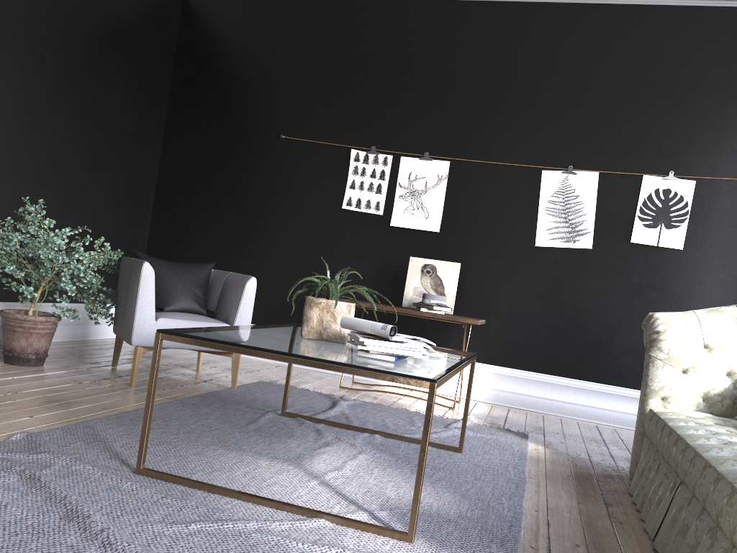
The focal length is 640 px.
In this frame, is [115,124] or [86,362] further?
[115,124]

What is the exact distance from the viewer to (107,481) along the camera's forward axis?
2311 millimetres

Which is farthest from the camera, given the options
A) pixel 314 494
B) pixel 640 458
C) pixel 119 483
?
pixel 640 458

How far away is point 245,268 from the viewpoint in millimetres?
6210

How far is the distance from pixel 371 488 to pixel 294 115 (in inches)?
170

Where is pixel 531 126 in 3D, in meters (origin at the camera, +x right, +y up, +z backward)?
(1.42, 1.42, -5.55)

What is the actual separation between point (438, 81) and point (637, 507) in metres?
4.09

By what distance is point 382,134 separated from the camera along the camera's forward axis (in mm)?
5897

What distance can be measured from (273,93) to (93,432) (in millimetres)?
4175

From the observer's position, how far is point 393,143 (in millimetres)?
5868

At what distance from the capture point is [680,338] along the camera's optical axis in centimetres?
350

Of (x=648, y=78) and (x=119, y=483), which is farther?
(x=648, y=78)

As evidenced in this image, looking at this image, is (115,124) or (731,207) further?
(115,124)

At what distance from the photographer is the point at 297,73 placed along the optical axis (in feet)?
20.1

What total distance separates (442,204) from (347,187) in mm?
912

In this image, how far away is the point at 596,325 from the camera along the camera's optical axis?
5.36m

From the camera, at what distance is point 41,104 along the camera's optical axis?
195 inches

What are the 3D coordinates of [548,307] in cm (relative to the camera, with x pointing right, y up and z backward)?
(154, -15, -547)

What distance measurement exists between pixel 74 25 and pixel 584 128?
4.29 m

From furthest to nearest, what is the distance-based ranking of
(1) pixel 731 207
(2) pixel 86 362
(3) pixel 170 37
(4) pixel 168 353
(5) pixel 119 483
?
(3) pixel 170 37
(4) pixel 168 353
(1) pixel 731 207
(2) pixel 86 362
(5) pixel 119 483

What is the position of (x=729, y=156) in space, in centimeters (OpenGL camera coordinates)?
(291, 107, -514)

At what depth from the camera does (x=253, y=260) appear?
619cm

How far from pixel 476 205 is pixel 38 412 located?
12.6 feet
